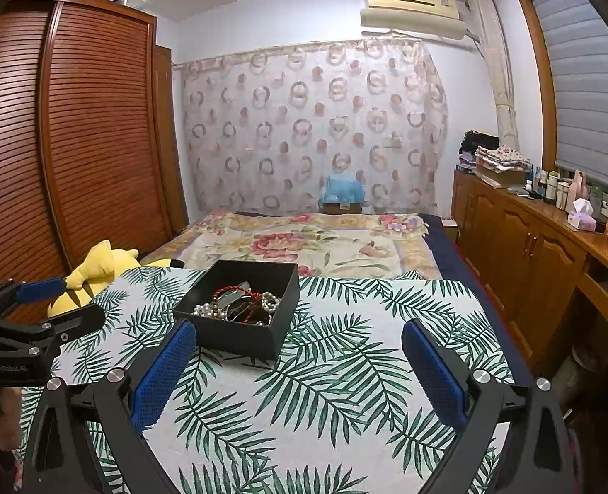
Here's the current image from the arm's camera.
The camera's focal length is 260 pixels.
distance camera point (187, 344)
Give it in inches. 3.9
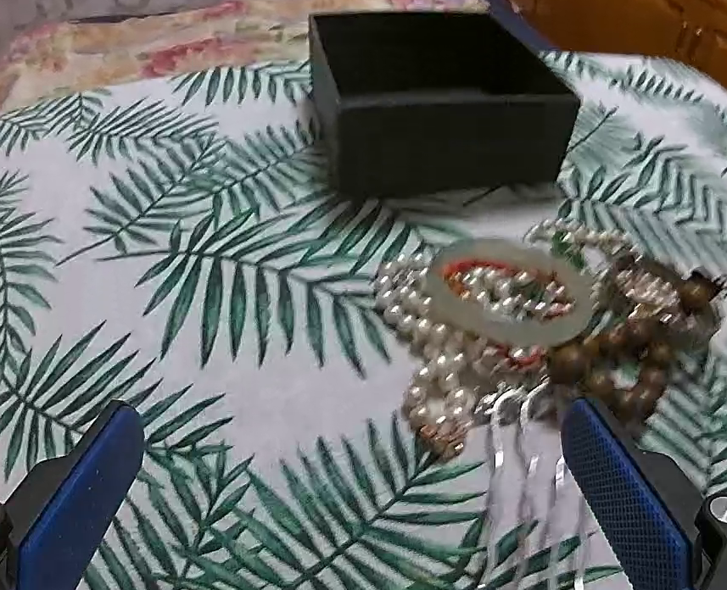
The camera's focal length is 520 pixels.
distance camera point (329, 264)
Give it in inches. 9.3
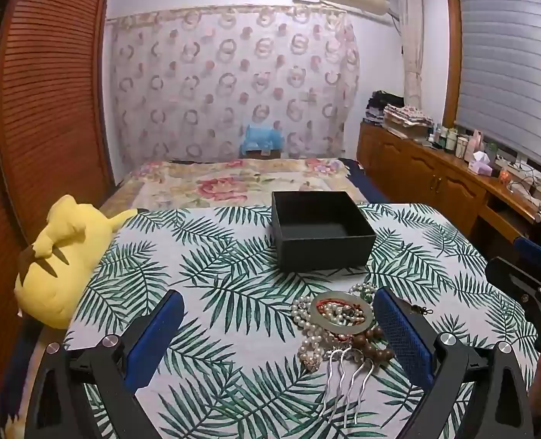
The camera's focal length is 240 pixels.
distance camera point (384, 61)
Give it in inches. 69.5
